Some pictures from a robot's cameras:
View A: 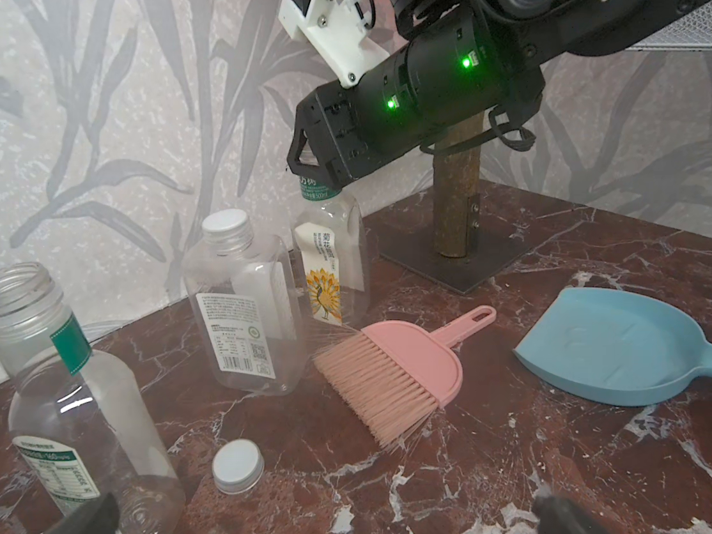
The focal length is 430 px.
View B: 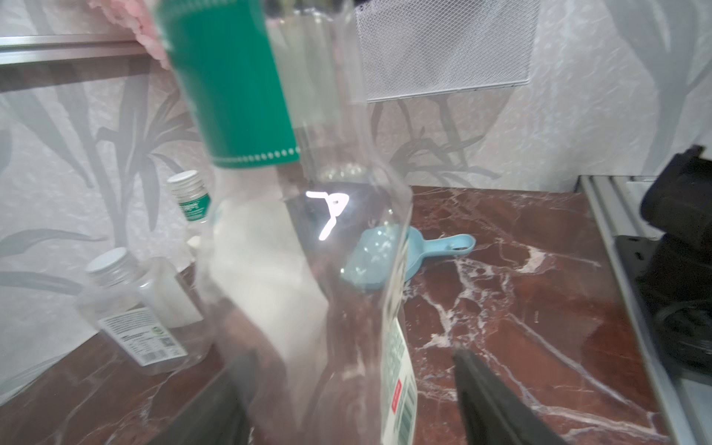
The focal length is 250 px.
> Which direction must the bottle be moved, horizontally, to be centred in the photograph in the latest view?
Right.
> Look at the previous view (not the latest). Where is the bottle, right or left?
Left.
